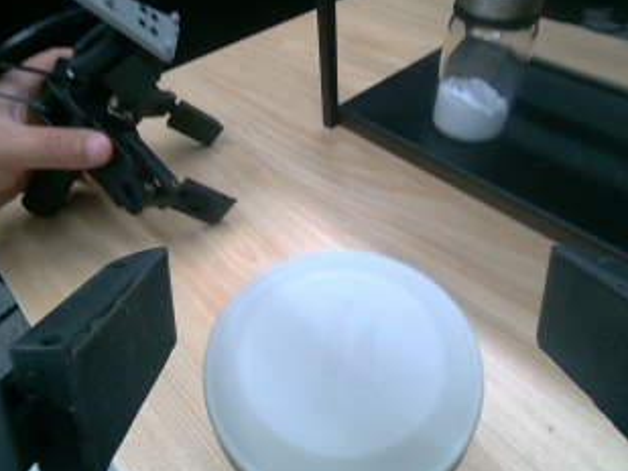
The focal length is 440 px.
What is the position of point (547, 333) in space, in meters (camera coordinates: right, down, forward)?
(0.051, 0.022, 0.097)

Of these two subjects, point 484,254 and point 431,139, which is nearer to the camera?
point 484,254

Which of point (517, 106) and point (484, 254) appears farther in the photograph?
point (517, 106)

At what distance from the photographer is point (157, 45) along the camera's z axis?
0.24 metres

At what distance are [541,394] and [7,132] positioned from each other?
29.9cm

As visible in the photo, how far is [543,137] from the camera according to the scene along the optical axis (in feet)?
1.10

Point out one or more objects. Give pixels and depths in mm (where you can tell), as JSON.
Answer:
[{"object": "glass jar", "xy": [480, 61]}, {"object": "white-lidded jar", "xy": [344, 362], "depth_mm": 86}]

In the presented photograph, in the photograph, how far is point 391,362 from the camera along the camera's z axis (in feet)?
0.28

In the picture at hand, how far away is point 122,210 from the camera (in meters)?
0.32

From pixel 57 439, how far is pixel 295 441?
0.122 feet

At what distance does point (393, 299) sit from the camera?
94 mm

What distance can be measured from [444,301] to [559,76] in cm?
39.8

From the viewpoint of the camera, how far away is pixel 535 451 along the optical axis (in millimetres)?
196

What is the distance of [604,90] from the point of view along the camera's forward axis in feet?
1.25

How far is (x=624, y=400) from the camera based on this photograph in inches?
2.99

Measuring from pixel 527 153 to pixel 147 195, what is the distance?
0.862ft

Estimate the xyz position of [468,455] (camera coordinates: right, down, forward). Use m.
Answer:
(0.069, 0.098, 0.196)
